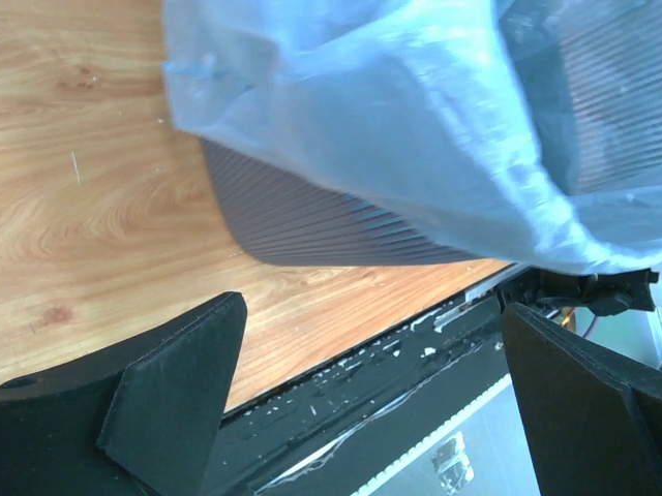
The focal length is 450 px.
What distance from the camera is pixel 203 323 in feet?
0.386

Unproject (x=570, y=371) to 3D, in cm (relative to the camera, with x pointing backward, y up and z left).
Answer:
(-9.2, -2.7, -5.2)

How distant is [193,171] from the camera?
37.4 centimetres

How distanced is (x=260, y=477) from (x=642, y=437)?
0.362 m

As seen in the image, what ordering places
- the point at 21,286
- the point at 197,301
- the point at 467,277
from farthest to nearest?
the point at 467,277 > the point at 197,301 > the point at 21,286

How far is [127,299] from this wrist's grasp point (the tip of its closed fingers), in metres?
0.253

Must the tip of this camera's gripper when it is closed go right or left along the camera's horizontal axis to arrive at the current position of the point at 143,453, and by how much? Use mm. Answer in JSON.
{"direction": "left", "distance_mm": 50}

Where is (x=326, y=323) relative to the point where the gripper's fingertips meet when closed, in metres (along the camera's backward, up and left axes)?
(-0.271, -0.051, 0.017)

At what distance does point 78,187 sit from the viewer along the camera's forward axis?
334 millimetres

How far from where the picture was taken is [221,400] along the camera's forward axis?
5.29 inches

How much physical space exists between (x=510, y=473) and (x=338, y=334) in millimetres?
295

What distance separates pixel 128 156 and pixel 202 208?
0.065 m

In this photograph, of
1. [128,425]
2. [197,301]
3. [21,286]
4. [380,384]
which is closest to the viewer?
[128,425]

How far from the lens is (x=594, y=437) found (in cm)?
8.1

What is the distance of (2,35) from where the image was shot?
323 millimetres

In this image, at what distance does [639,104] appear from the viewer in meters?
0.252

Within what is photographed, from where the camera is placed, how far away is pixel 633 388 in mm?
72

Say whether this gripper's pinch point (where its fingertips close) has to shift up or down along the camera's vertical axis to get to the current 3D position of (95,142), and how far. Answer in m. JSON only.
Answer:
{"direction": "up", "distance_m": 0.097}

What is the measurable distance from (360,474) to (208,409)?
0.344 meters

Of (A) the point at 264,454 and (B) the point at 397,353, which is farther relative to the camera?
(B) the point at 397,353

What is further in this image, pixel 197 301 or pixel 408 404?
pixel 408 404

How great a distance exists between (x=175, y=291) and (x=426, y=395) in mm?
274

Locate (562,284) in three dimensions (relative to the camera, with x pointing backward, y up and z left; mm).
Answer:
(-536, -46, -291)

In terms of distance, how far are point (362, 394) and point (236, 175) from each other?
9.42 inches

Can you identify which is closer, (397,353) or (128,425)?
(128,425)

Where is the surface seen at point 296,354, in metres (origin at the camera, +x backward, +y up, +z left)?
(-0.401, -0.095, 0.030)

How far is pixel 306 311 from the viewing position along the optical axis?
41.1 cm
